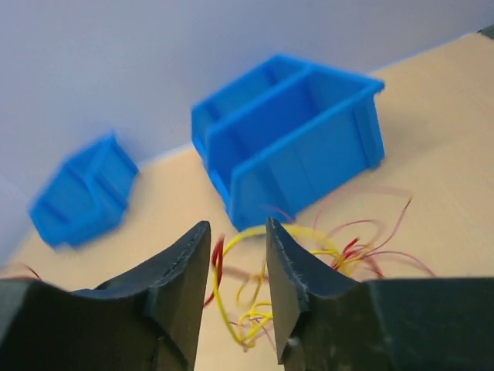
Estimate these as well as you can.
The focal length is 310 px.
How far is the divided blue bin at <280, 111> from my fingertips? No need to be exact. Tell me briefly.
36 centimeters in a straight line.
